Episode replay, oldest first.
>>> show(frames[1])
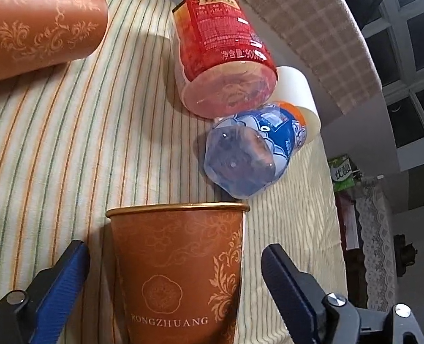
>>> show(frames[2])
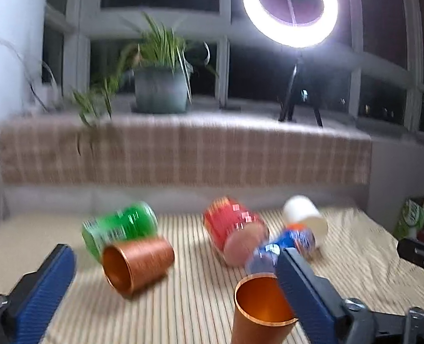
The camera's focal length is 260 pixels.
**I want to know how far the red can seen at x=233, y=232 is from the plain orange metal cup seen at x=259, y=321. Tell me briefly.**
Roughly 7.0 in in a straight line.

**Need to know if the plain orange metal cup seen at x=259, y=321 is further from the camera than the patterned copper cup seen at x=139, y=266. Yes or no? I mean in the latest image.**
no

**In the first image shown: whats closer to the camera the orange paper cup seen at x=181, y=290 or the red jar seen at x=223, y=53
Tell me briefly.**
Closer: the orange paper cup

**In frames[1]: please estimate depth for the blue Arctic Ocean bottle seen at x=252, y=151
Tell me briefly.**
Roughly 7.2 in from the viewpoint.

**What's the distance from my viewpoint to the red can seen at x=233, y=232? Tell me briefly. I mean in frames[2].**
Roughly 14.4 in from the viewpoint.

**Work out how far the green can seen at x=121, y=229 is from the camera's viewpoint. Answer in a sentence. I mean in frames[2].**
I'd say 14.9 in.

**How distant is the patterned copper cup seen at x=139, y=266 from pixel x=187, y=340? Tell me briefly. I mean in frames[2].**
Straight line: 4.3 in.

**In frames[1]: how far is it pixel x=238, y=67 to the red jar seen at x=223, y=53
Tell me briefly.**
roughly 0.6 in

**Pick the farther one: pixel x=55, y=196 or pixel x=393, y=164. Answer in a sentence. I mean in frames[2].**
The more distant is pixel x=393, y=164.

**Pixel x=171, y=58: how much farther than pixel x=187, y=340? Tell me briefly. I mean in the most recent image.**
Around 12.1 in, I think.

